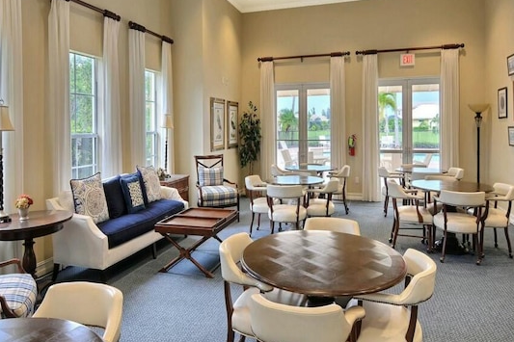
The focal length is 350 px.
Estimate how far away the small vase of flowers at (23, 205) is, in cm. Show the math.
Endpoints: (28, 195), (20, 219)
True span ≈ 23.9 cm
Span in pixels = √((28 - 20)² + (219 - 195)²) = 25 px
Distance from the camera = focal length × true span / span in pixels = 350 × 23.9 / 25 = 334.6 cm
